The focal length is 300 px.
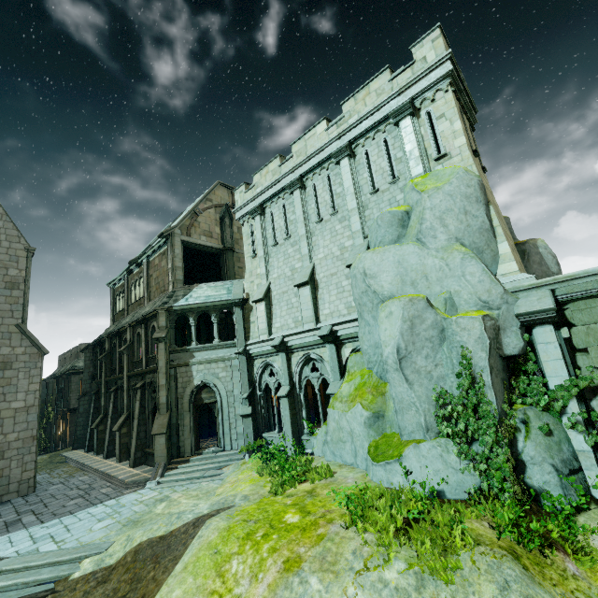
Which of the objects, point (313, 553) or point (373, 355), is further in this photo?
point (373, 355)

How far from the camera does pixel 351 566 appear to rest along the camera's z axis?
583 cm

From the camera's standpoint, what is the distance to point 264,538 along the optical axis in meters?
7.18

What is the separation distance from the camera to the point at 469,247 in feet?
32.2

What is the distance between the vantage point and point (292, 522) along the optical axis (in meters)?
7.48

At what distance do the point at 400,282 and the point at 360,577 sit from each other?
7.71m

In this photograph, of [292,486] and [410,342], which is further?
[292,486]

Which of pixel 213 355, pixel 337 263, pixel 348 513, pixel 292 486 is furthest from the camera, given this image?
pixel 213 355

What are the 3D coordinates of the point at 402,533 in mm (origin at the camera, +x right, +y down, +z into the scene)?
(2106, 4773, 6098)

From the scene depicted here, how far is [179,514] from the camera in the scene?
31.5 feet

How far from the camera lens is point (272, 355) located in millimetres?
16578

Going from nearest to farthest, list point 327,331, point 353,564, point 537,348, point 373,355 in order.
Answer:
point 353,564
point 537,348
point 373,355
point 327,331

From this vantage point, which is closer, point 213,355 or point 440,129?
point 440,129

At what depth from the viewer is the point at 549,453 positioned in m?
7.48

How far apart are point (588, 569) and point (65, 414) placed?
46.6 m

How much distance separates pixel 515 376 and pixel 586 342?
192 centimetres

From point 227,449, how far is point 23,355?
513 inches

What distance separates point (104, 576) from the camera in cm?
823

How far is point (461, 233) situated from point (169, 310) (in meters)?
16.2

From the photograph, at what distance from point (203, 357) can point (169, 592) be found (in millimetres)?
12128

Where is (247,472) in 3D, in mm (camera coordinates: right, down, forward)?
(-2423, 8098, 13969)

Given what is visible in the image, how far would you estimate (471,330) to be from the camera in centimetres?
815

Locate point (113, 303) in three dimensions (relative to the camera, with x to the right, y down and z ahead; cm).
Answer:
(-1768, 40, 2850)
